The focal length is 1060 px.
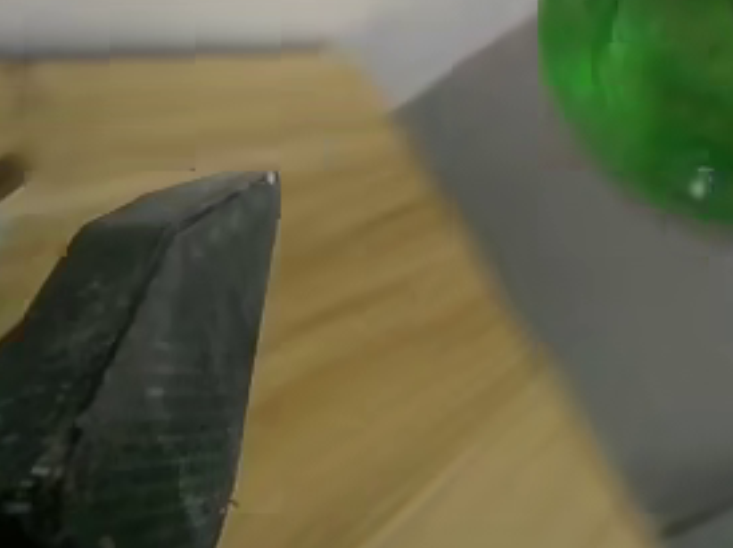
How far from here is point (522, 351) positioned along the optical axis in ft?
1.742

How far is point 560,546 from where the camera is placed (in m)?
0.461

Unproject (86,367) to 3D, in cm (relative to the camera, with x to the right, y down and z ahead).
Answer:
(-1.7, 0.5, 6.9)

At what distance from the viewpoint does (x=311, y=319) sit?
400 millimetres

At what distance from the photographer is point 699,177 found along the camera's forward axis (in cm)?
9.0

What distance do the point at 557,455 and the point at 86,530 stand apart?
45.6cm

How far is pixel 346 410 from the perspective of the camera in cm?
38.9

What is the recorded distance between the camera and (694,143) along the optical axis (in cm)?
8.8

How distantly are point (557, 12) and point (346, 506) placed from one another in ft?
0.962

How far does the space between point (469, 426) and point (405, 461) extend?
2.32 inches

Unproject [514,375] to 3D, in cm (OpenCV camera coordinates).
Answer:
(7.2, 4.8, 51.2)

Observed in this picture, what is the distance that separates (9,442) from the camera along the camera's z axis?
0.066 meters

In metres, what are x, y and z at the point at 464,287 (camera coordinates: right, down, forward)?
(0.048, 0.006, 0.516)

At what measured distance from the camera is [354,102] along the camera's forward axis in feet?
1.718

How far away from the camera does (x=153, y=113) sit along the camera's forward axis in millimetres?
384

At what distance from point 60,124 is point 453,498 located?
0.198 meters
